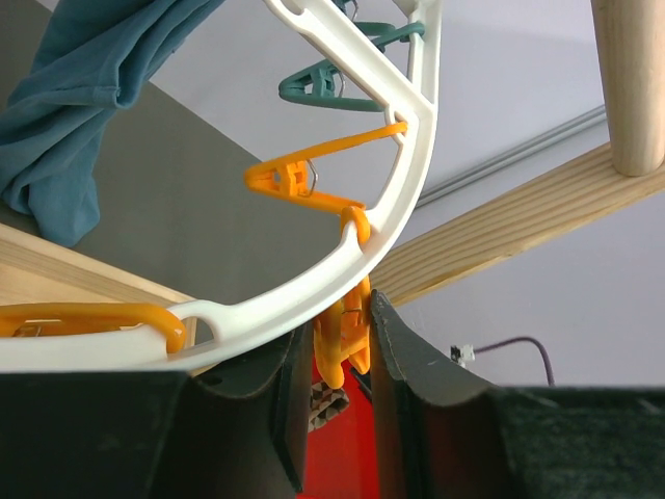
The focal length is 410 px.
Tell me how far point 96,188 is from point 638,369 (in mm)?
980

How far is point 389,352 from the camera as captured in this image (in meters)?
0.09

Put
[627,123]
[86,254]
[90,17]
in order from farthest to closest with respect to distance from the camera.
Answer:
[86,254] > [90,17] > [627,123]

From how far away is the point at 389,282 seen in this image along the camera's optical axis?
37.0 centimetres

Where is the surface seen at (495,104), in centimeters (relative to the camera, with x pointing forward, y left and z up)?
(89.1, -34.7, 32.2)

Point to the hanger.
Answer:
(415,165)

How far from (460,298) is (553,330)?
0.705ft

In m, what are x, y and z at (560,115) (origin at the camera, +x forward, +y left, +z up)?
(0.942, -0.522, 0.314)

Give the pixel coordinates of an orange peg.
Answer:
(338, 347)

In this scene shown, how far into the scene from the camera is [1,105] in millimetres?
490

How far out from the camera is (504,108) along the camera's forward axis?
906 mm

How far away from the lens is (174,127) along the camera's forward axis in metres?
0.73

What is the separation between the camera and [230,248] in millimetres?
735

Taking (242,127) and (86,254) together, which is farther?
(242,127)

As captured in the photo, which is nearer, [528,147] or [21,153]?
[21,153]

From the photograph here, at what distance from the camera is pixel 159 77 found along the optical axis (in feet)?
2.40

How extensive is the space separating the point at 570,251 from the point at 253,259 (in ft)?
2.27

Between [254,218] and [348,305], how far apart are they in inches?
28.32

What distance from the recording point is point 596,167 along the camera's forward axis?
31.6 centimetres
